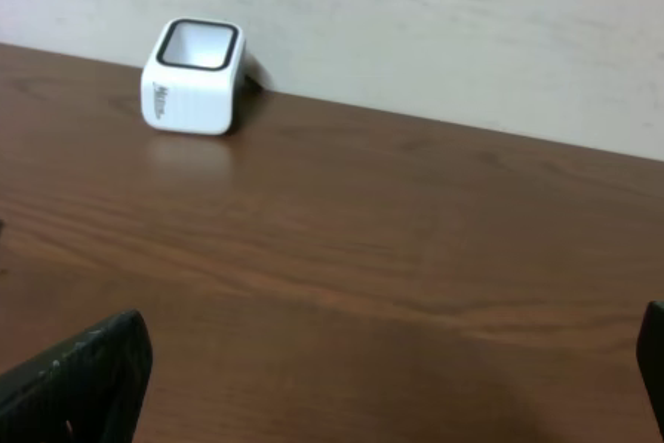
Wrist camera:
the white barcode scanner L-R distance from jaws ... left 18.9 centimetres
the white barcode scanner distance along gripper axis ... 38.4 centimetres
